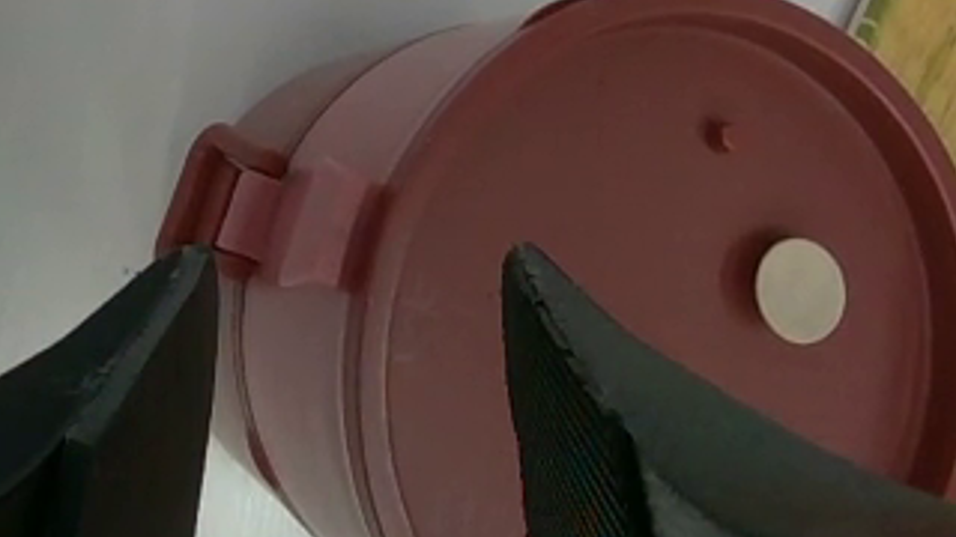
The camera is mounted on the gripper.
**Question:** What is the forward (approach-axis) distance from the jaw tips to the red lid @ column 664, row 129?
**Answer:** 66 mm

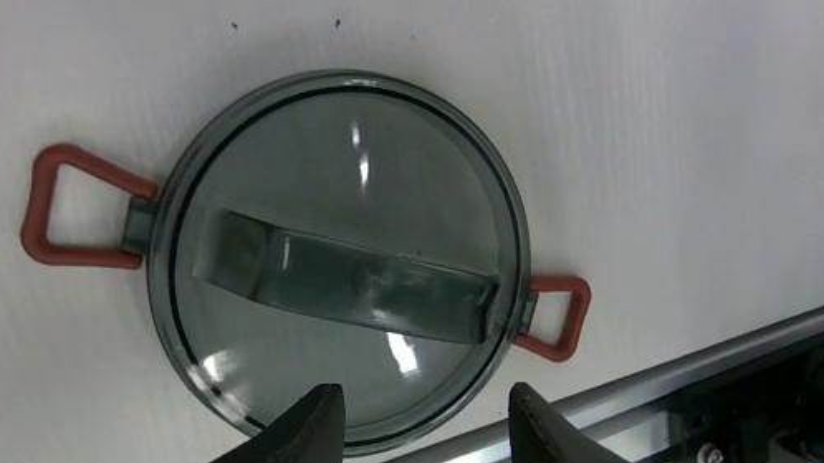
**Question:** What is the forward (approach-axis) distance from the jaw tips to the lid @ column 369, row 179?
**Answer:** 107 mm

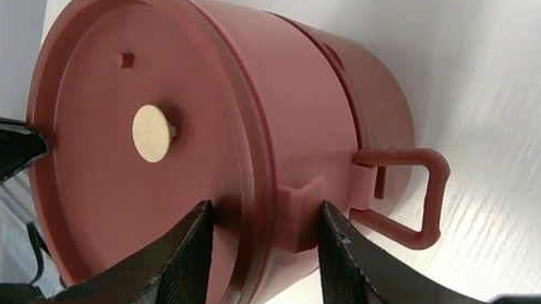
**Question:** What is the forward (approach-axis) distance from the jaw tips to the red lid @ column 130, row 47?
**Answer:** 58 mm

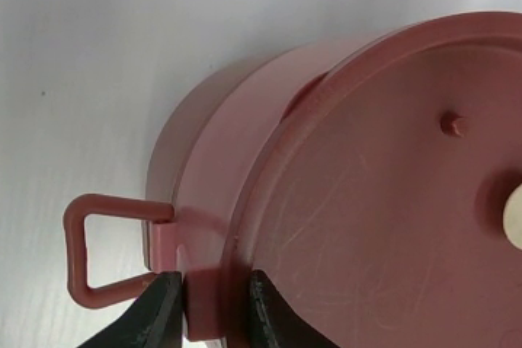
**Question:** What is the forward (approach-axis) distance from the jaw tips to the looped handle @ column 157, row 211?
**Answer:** 37 mm

